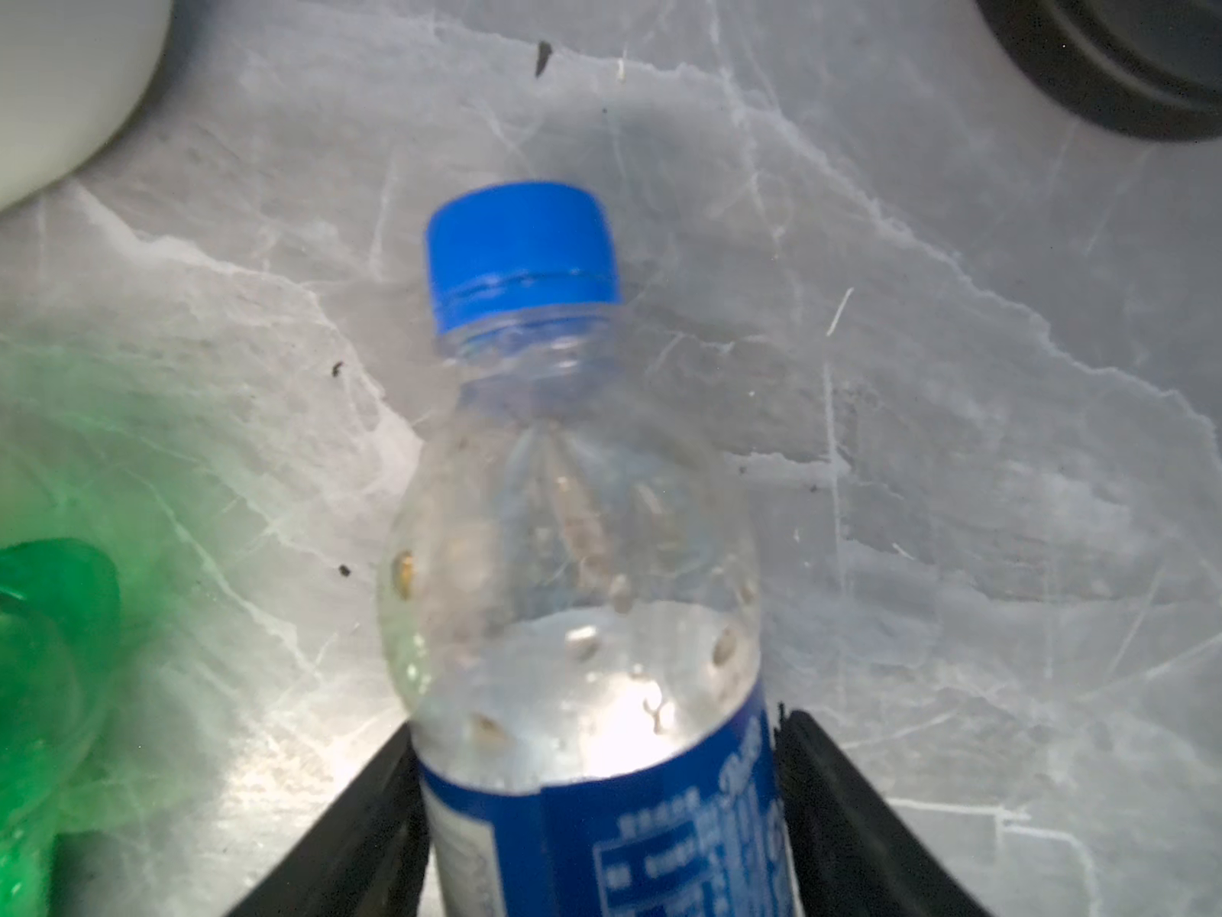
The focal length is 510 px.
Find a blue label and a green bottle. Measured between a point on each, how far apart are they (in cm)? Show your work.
Blue label: pixel (659, 842), depth ≈ 6.3 cm
Green bottle: pixel (8, 625), depth ≈ 7.8 cm
Difference across the image ≈ 10.0 cm
Depth difference = 7.8 − 6.3 = 1.5 cm
Distance = √(difference across the image² + depth difference²) = √(10.0² + 1.5²) = 10.1 cm
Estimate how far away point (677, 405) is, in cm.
11.8
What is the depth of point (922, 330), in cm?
12.1
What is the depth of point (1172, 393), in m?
0.127
